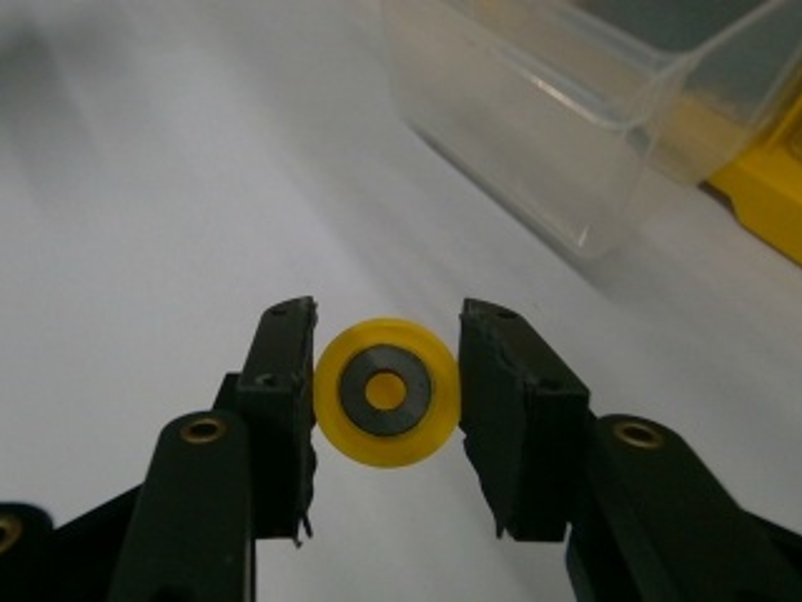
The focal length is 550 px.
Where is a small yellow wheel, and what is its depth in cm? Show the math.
Location: (387, 372)
Edges: (387, 319), (387, 465)
Size in the image = 465 - 319 = 146 px
True size ≈ 2.3 cm
Distance from the camera = focal length × true size / size in the image = 550 × 2.3 / 146 = 8.7 cm
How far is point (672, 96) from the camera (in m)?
0.121
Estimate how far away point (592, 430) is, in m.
0.067
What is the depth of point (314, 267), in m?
0.228
